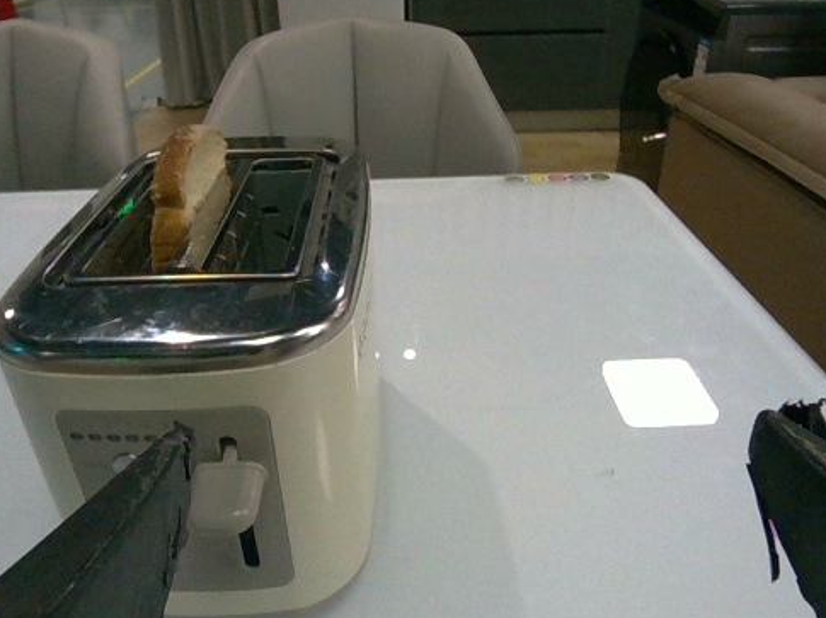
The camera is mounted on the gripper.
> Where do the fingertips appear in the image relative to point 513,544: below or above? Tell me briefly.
The fingertips appear above point 513,544 in the image.
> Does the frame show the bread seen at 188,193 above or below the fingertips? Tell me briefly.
In the frame, the bread seen at 188,193 is above the fingertips.
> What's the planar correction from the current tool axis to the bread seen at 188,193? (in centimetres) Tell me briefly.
You'd move 10.6 centimetres to the left and 5.8 centimetres down.
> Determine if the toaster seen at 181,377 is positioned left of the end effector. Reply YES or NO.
YES
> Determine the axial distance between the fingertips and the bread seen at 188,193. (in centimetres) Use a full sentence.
Only counting the approach direction, the bread seen at 188,193 is forward of the fingertip plane by 23.2 centimetres.
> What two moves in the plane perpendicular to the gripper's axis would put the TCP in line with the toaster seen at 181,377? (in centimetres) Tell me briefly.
Shift 8.3 centimetres to the left and 8.3 centimetres down.
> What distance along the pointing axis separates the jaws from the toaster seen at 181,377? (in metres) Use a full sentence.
Along where the gripper points, the separation between its tips and the toaster seen at 181,377 is 0.119 metres.
